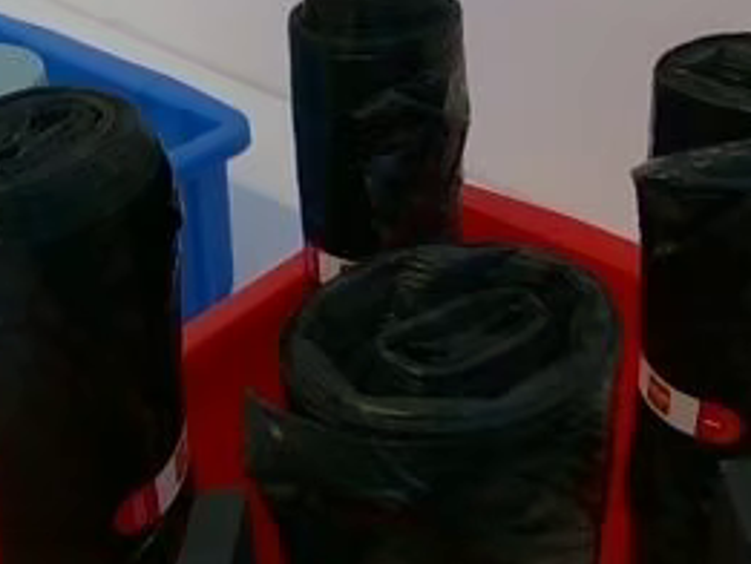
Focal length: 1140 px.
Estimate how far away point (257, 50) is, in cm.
55.7
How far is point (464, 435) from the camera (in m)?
0.136
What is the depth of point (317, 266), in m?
0.286
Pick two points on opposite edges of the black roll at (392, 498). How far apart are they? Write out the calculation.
True size ≈ 4.8 cm
Edge pixels: (260, 485), (600, 519)
Size in the image = √((600 - 260)² + (519 - 485)²) = 342 px
